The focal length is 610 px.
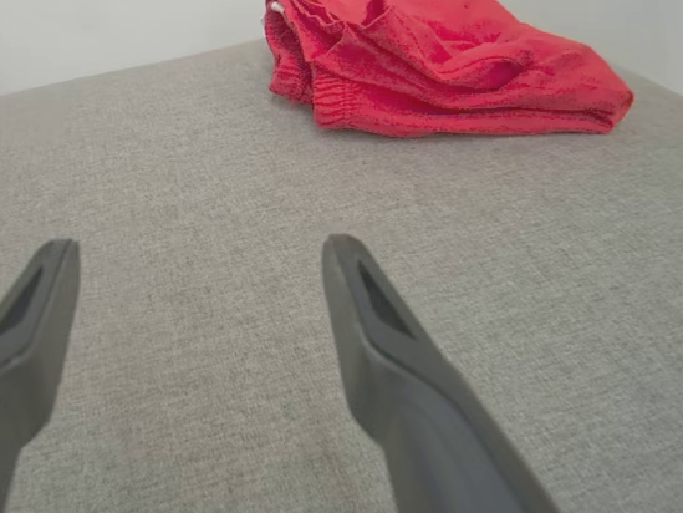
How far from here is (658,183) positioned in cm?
28.6

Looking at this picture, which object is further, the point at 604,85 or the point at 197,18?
the point at 197,18

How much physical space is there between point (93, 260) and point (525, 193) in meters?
0.183

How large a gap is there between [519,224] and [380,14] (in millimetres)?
111

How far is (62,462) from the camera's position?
0.561 feet

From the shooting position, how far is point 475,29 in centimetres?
36.8

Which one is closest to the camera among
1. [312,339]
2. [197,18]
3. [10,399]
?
[10,399]

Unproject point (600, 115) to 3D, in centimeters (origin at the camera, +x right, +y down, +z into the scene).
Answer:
(12.2, -6.8, 31.7)

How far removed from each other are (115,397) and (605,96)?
0.848 feet

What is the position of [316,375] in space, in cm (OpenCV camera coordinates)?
(-0.9, 3.8, 20.0)

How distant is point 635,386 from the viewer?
205mm

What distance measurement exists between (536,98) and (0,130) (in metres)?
0.291

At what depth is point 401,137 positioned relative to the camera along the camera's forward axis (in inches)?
11.87

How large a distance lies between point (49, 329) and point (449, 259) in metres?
0.178

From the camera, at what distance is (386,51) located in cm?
28.2

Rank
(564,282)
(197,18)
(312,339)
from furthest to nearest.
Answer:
(197,18) > (564,282) > (312,339)

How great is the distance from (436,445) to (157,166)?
0.801ft

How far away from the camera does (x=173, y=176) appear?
28.1 cm

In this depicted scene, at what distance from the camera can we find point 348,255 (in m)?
0.106

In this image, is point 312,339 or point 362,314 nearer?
point 362,314

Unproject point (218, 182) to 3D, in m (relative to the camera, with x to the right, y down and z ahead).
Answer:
(-0.057, -0.035, 0.276)

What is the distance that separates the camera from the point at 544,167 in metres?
0.292

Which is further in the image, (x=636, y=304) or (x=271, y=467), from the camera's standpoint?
(x=636, y=304)
